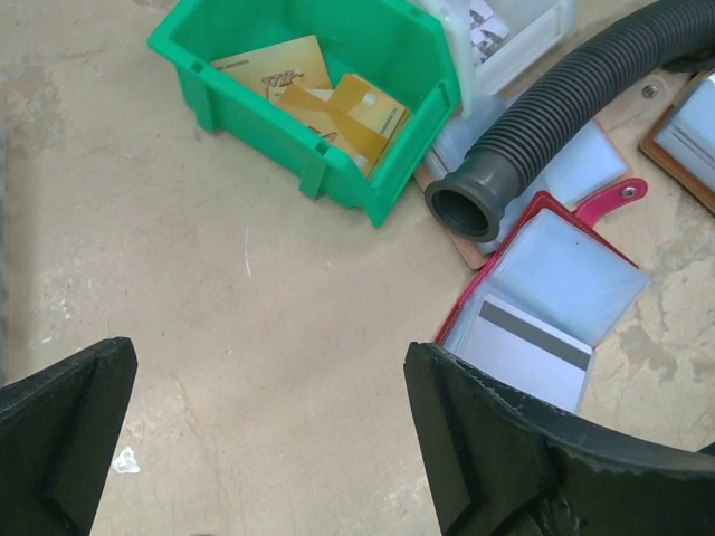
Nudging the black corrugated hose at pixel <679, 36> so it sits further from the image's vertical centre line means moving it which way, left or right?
right
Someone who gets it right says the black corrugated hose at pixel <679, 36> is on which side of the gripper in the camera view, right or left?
right
